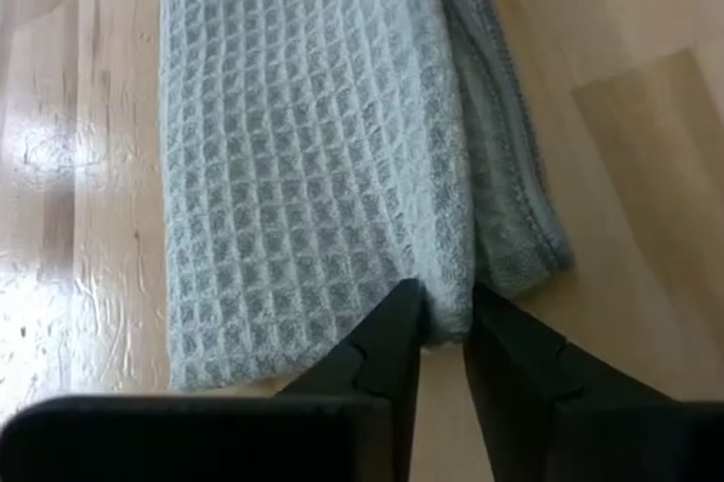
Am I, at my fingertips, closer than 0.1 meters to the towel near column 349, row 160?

yes

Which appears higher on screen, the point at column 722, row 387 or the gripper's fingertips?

the gripper's fingertips

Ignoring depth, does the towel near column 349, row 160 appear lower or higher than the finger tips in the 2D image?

higher

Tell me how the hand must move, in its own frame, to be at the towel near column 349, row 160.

left 0.024 meters, up 0.029 meters and forward 0.031 meters

